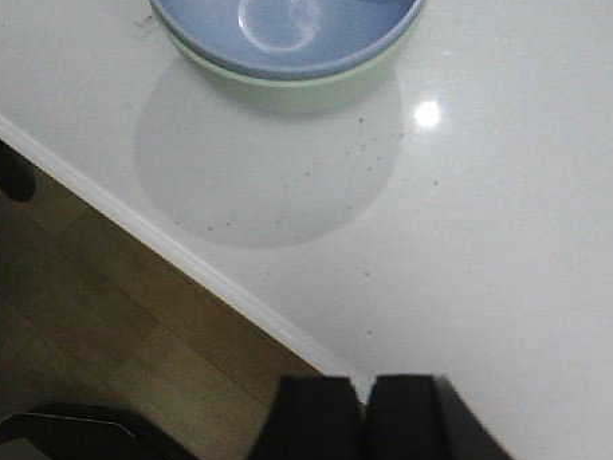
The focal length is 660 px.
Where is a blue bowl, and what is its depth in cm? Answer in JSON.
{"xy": [285, 11], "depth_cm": 35.9}
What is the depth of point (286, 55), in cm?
35.0
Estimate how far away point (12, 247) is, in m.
1.179
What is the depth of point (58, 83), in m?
0.361
